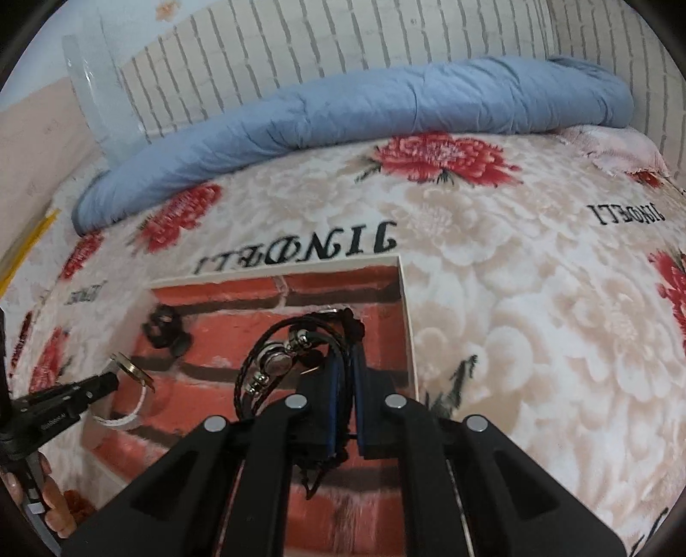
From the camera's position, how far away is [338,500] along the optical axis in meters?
0.131

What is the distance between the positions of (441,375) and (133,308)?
360mm

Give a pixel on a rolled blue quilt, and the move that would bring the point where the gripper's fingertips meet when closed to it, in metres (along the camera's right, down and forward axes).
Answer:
(364, 110), offset (0.042, -0.405, 0.355)

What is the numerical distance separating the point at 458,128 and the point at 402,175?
0.260 metres

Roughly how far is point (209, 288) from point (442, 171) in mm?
374

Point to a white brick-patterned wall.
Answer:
[343, 38]

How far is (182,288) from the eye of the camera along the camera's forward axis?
281mm

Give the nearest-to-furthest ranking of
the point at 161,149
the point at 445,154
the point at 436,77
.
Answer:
the point at 445,154
the point at 436,77
the point at 161,149

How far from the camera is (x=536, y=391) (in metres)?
0.148

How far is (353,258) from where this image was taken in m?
0.242

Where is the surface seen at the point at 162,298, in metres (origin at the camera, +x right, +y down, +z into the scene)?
(-0.246, 0.023, 0.296)

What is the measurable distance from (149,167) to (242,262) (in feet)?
1.952

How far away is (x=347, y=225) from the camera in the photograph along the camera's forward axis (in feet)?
1.066

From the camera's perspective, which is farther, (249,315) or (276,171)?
(276,171)

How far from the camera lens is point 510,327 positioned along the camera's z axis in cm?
18.9

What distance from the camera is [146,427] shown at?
17.8cm

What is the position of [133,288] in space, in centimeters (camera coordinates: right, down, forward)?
(-35.8, 1.2, 34.4)

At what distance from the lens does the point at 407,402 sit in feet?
0.241

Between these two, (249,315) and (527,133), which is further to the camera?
(527,133)
